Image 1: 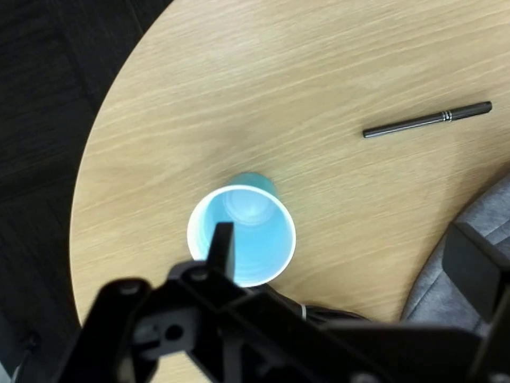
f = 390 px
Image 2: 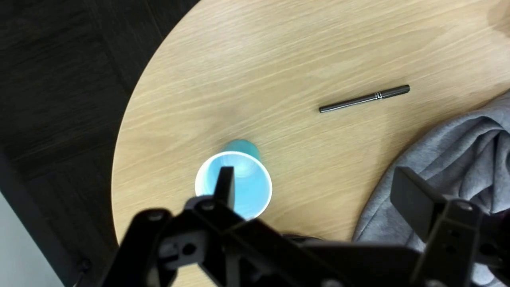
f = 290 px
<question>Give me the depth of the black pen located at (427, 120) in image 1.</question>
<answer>0.414 m</answer>
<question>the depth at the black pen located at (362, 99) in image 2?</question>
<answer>0.440 m</answer>
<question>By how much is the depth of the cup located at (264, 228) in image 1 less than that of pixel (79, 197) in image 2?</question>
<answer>0.939 m</answer>
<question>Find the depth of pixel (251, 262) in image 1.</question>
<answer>0.383 m</answer>
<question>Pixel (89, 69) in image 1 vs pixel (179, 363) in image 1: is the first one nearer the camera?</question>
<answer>no</answer>
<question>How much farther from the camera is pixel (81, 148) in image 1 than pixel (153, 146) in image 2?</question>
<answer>0.783 m</answer>
